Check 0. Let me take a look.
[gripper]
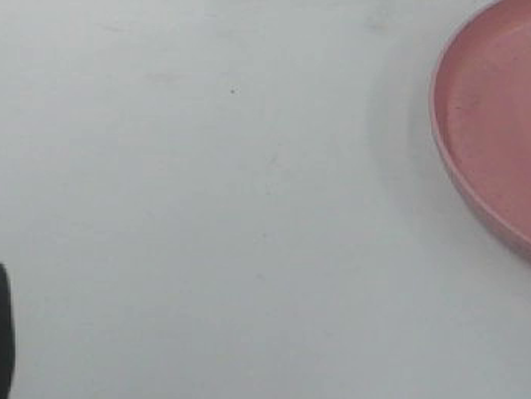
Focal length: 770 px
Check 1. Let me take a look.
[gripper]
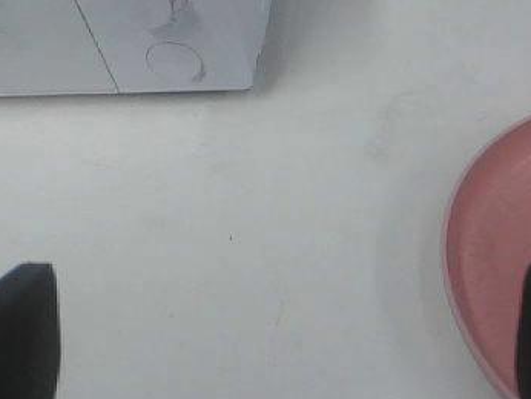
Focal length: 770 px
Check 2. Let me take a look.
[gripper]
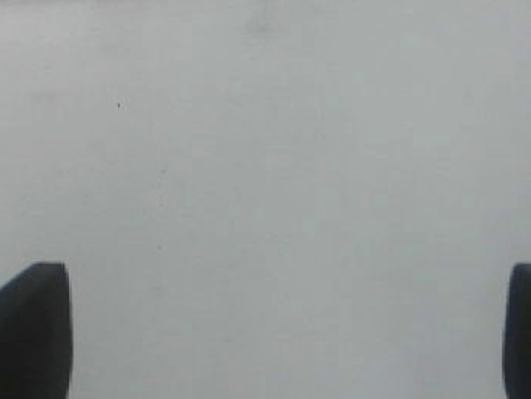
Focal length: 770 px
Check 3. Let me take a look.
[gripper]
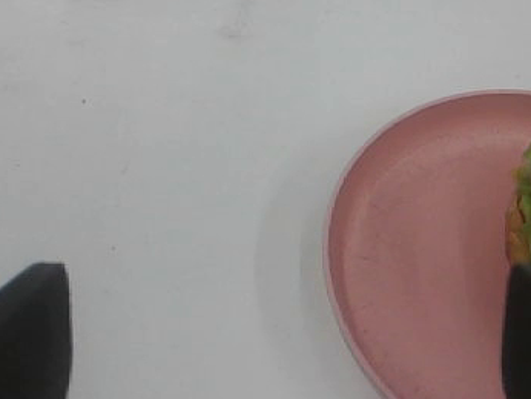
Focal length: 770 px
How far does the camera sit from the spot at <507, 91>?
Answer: Approximately 41.9 cm
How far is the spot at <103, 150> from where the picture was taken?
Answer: Approximately 44.0 cm
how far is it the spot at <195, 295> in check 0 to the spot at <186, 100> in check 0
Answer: Approximately 13.3 cm
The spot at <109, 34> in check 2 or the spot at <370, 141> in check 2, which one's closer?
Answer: The spot at <370, 141> in check 2
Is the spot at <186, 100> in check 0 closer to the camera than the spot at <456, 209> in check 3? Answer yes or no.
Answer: No
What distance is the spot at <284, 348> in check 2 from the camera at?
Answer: Approximately 36.9 cm
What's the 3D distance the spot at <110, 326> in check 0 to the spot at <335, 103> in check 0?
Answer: Approximately 17.8 cm
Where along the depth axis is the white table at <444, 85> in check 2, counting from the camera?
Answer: Approximately 45.0 cm
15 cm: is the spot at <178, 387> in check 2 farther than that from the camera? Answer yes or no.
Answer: Yes
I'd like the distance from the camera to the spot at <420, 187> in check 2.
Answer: Approximately 41.0 cm
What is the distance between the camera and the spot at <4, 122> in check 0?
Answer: Approximately 47.7 cm
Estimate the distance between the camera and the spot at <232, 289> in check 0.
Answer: Approximately 39.2 cm
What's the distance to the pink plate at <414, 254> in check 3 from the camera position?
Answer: Approximately 38.6 cm
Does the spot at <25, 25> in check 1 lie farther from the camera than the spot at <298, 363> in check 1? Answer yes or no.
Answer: Yes
